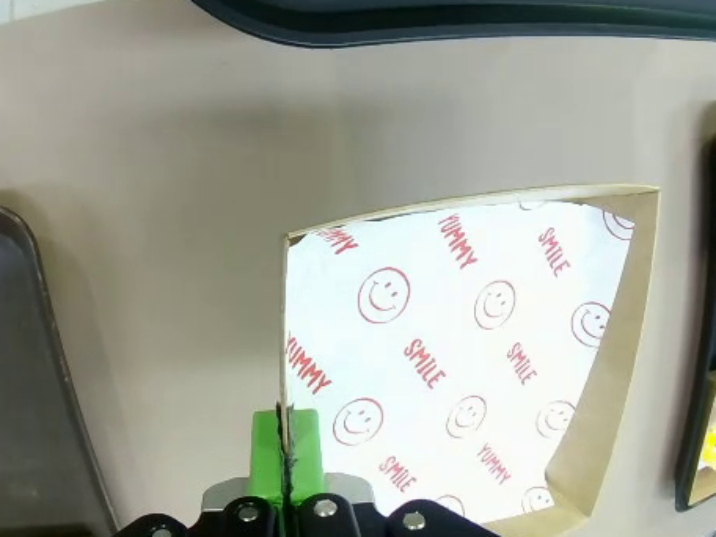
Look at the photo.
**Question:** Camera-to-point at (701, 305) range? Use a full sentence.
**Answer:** The point at (701, 305) is at a depth of 44.1 cm.

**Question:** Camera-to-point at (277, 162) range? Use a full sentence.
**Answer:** The point at (277, 162) is at a depth of 32.7 cm.

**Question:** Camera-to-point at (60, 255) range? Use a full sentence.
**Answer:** The point at (60, 255) is at a depth of 30.7 cm.

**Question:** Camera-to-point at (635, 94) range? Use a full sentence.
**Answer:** The point at (635, 94) is at a depth of 38.0 cm.

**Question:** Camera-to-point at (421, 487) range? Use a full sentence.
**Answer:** The point at (421, 487) is at a depth of 18.9 cm.

